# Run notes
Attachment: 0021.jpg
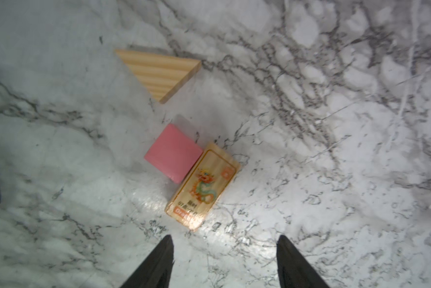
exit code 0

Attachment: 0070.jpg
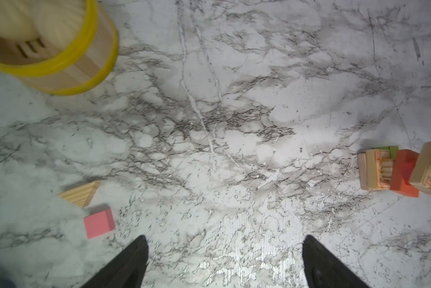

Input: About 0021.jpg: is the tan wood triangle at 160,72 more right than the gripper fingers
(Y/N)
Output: N
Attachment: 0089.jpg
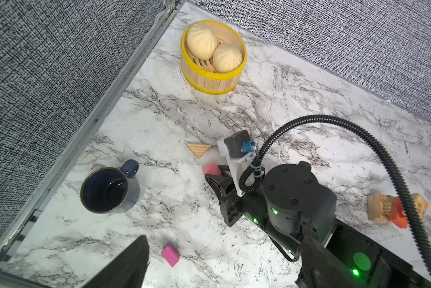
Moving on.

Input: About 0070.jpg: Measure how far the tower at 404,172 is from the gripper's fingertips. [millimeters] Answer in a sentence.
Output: The gap between the jaw tips and the tower at 404,172 is about 293 millimetres.
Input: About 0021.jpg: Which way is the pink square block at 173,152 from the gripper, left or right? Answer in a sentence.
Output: To grasp the pink square block at 173,152, the jaws have to slide left.
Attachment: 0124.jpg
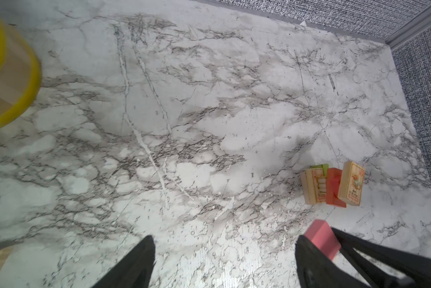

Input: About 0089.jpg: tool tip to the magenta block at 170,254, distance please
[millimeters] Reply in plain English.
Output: Distance from the fingertips to the magenta block at 170,254: 240 millimetres.
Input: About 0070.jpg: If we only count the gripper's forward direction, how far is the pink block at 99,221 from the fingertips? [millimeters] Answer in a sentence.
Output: The fingertips would come level with the pink block at 99,221 after a forward move of 108 millimetres.
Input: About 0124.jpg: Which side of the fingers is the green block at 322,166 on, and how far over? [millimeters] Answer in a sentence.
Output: To line the gripper up with the green block at 322,166, it needs to move 195 millimetres to the right.
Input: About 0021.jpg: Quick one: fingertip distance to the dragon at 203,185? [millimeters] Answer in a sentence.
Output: The gap from the gripper tips to the dragon at 203,185 is around 41 millimetres.
